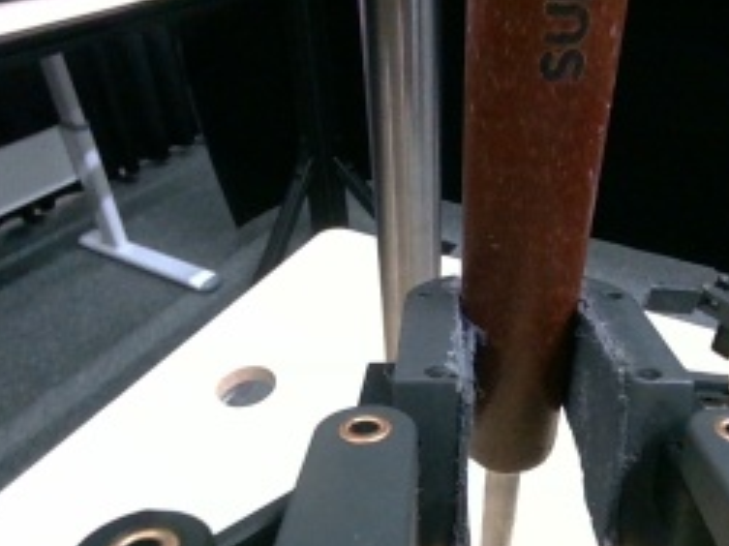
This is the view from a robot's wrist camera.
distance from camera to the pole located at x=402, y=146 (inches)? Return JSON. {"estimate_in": 6.0}
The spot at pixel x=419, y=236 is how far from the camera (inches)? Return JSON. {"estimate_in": 6.7}
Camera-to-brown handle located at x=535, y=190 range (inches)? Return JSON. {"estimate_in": 3.2}
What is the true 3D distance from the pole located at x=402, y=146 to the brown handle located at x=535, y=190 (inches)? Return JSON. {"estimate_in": 3.0}
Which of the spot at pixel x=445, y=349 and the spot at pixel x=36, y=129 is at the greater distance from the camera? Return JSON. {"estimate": "spot at pixel x=36, y=129"}
